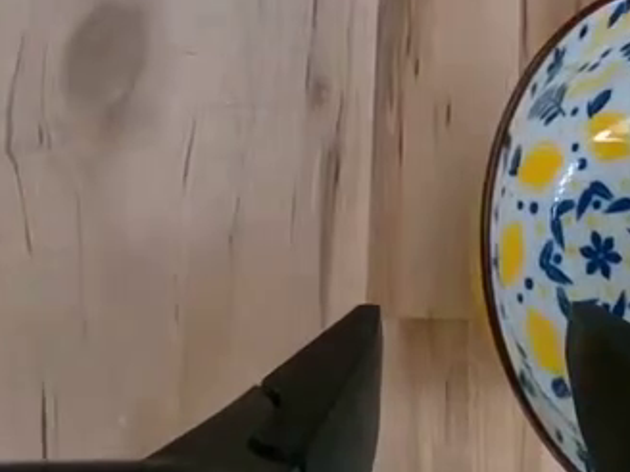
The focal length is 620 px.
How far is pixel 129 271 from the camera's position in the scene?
0.152 metres

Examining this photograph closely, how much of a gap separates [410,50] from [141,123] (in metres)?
0.073

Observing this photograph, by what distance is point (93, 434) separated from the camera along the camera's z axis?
0.148 meters

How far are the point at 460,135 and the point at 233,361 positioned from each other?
0.085 meters

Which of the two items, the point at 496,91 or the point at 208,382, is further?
the point at 496,91

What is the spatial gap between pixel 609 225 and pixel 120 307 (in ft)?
0.422

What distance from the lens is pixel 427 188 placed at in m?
0.168

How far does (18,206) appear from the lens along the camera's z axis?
0.489ft

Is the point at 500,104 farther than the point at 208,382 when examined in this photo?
Yes

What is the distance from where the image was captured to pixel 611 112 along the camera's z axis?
15.7cm

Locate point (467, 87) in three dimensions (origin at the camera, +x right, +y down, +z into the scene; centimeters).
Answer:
(4.4, -4.2, 17.3)

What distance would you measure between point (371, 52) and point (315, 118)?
25 mm

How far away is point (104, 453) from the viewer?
0.486ft

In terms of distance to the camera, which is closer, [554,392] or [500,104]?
[554,392]

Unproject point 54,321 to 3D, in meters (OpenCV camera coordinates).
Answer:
(-0.056, 0.019, 0.149)

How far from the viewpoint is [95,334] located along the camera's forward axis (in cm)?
15.0

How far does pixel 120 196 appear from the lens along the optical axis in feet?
0.503

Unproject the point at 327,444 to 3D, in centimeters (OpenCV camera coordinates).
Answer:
(0.2, 2.3, 7.0)

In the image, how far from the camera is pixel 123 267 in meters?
0.152

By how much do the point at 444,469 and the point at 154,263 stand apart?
90mm

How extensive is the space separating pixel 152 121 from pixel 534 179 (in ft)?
0.315
